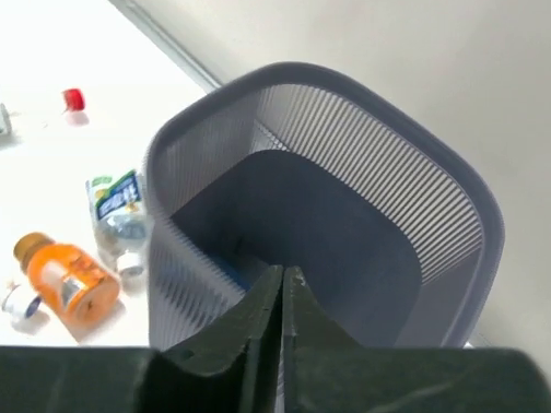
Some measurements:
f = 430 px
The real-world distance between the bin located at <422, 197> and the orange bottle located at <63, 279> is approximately 14.5 inches.
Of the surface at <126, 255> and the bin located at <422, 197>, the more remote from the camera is the surface at <126, 255>.
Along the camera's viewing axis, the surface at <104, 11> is 32.7 inches out.
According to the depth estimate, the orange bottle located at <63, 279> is 17.4 inches from the camera.
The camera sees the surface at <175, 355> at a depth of 2.9 inches.
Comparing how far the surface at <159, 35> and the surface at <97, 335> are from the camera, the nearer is the surface at <97, 335>.
